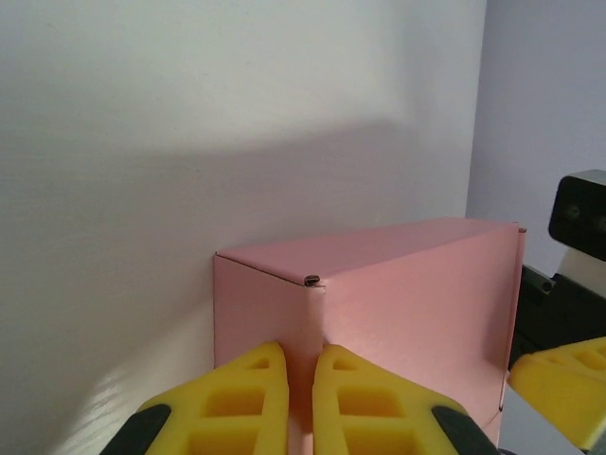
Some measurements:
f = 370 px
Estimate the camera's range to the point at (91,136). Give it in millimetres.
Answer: I'd estimate 80 mm.
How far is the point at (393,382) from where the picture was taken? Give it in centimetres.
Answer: About 7.2 cm.
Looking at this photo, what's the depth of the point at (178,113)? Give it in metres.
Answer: 0.100 m, roughly.
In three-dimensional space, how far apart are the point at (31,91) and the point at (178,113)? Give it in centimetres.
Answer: About 3.6 cm apart.
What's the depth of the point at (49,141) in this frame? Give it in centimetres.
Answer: Approximately 7.3 cm.
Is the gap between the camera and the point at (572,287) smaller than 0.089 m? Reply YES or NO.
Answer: NO
